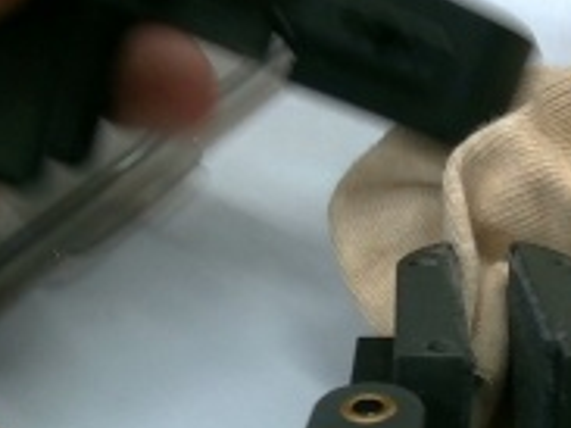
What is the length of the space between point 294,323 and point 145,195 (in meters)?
0.063

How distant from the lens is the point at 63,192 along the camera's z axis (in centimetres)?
18.6

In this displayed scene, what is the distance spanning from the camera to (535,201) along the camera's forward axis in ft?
0.292

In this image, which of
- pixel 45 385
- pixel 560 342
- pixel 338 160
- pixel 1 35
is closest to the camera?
pixel 560 342

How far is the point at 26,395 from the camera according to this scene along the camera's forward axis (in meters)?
0.148

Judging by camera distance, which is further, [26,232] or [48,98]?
[26,232]

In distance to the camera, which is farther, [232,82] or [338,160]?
[232,82]

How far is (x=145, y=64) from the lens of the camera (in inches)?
4.62

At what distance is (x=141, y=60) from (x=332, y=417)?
0.242ft

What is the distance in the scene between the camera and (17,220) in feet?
0.599

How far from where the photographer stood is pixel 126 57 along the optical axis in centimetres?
11.6

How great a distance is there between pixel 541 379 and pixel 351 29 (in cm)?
5.7

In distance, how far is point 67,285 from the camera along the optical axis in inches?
6.67

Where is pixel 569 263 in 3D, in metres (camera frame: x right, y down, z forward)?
(0.037, 0.006, 0.084)

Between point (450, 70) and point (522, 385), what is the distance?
50 mm

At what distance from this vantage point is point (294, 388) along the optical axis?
12.9cm

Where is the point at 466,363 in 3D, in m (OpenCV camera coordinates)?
(0.018, 0.015, 0.067)

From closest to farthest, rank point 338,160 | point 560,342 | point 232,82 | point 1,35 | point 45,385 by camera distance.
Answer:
point 560,342
point 1,35
point 45,385
point 338,160
point 232,82

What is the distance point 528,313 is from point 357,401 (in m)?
0.025

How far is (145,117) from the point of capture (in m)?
0.124

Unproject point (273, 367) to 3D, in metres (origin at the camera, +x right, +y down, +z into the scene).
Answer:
(-0.002, 0.030, 0.134)

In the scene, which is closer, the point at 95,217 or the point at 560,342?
the point at 560,342

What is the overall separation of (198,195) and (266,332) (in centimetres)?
5.2
